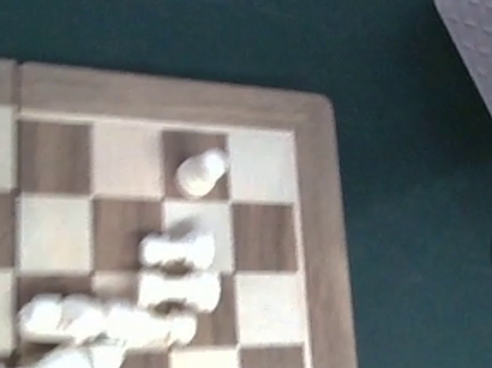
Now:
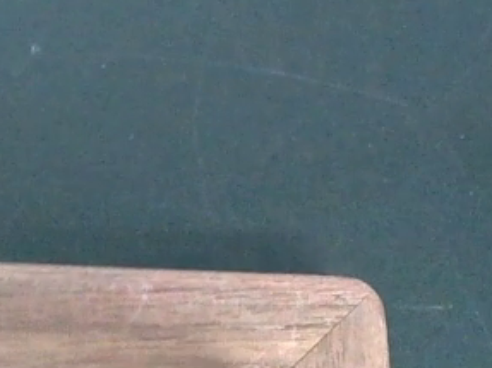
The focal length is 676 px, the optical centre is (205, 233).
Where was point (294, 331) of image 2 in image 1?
[299, 108]
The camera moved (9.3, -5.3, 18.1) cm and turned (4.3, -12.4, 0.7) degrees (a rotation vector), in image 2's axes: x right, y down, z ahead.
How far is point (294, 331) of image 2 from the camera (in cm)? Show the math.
Same point in image 1: (299, 108)
Lens distortion: small
Without the rotation = (299, 108) rotated by (-4.3, 12.4, -0.7) degrees = (452, 152)
Parallax in y = 152 − 331 = -179 px
Pixels from centre = 152 − 233 = -81 px
Depth = (focal length × move down − pixels from centre × move ahead) / parallax = (676 × (-5.3) − (-81) × 18.1) / (-179) = (-3582.8 − (-1466.1)) / (-179) = -2116.7 / (-179) = 11.8 cm
